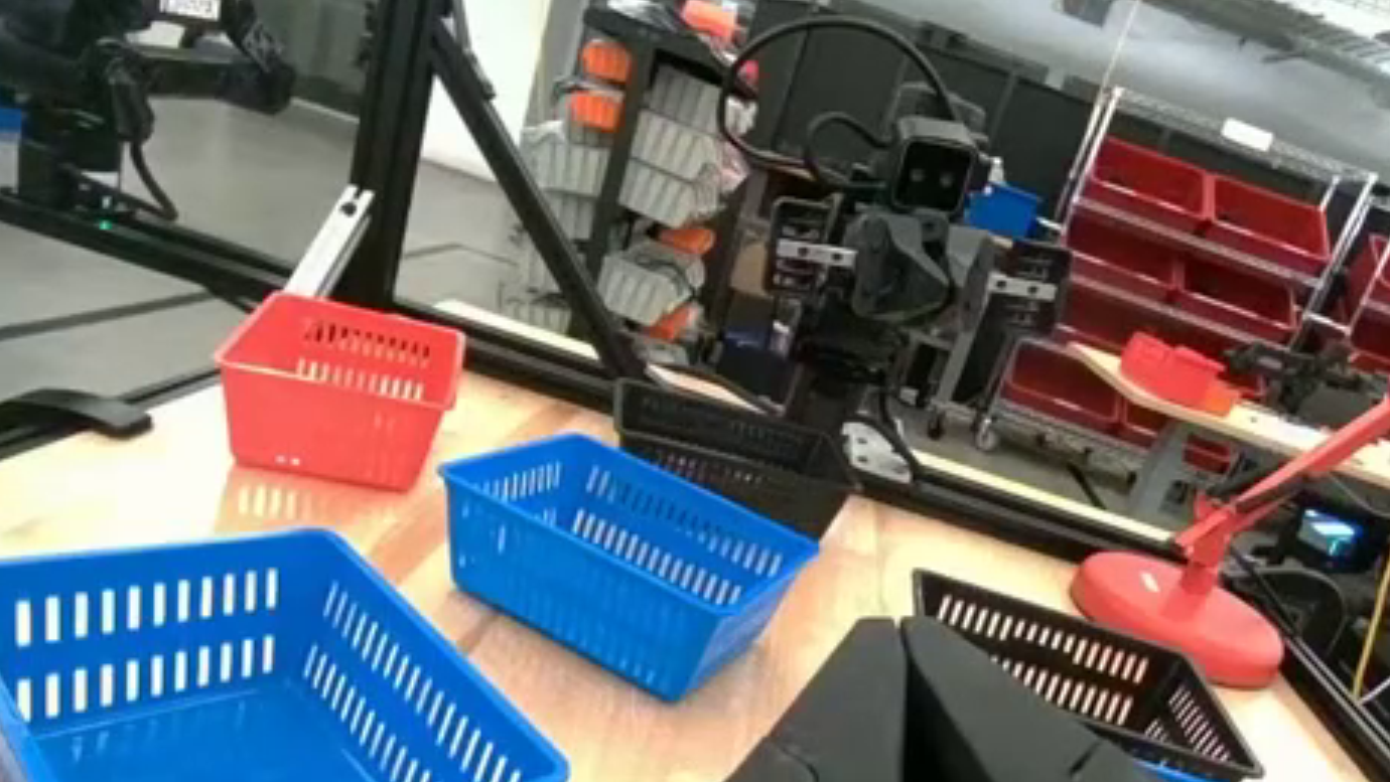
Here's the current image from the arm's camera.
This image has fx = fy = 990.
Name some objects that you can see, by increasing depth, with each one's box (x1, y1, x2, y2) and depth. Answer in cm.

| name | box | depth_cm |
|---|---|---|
| blue plastic basket | [441, 435, 819, 700] | 39.9 |
| red plastic basket | [218, 293, 465, 489] | 47.5 |
| red storage bin | [1082, 139, 1212, 232] | 369.6 |
| red storage bin | [1203, 178, 1330, 275] | 369.8 |
| red storage bin | [1178, 257, 1299, 341] | 372.0 |

